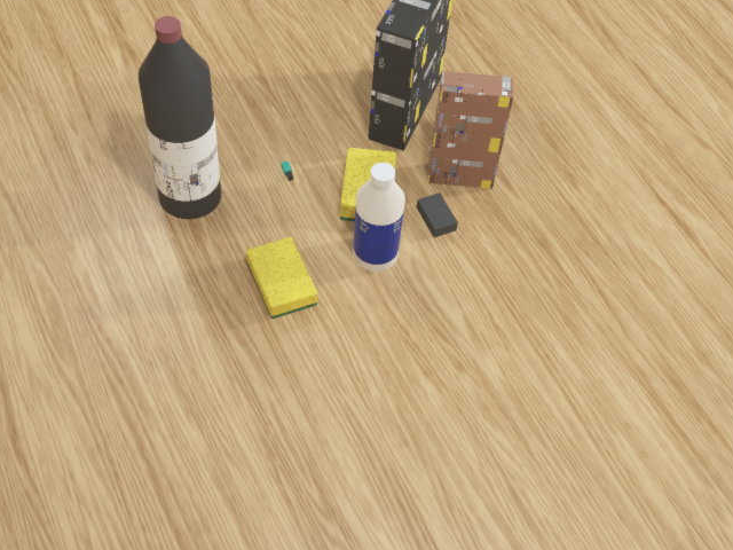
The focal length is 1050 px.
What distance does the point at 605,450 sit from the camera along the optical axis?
128.7 cm

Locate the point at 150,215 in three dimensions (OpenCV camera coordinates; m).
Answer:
(-0.299, -0.082, 1.462)

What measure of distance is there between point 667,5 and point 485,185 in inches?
21.26

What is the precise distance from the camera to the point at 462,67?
166.6 cm

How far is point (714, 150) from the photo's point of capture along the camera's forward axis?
1589 millimetres

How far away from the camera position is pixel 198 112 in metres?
1.309

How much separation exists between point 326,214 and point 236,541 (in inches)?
19.18

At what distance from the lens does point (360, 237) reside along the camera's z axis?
4.538 ft

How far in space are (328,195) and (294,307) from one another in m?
0.205

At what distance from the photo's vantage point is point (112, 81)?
1608mm

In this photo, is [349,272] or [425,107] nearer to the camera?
[349,272]

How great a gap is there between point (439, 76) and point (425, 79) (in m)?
0.104

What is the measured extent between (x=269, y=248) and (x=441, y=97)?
0.989 ft

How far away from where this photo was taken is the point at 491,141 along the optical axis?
1441 mm

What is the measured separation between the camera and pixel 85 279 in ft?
4.579

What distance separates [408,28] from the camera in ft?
4.565

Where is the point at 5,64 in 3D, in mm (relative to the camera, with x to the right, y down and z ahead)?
(-554, -322, 1618)

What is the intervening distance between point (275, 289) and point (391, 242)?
16.3 cm

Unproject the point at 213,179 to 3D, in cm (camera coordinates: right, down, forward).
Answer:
(-20.7, -13.0, 142.8)
